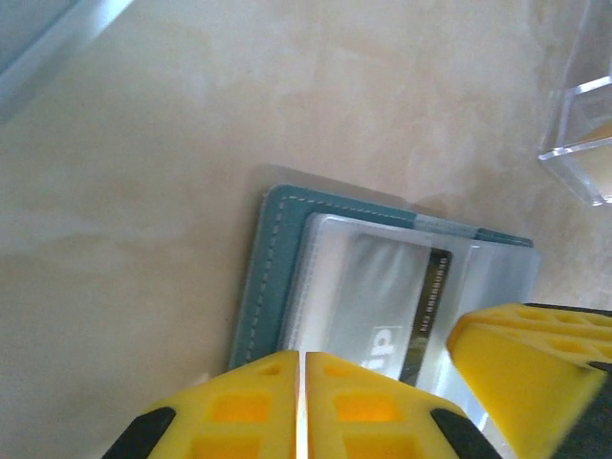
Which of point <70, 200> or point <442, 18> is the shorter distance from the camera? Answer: point <70, 200>
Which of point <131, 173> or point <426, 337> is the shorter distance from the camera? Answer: point <131, 173>
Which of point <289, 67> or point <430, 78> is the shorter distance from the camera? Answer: point <289, 67>
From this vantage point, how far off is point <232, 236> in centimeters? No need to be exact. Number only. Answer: 9
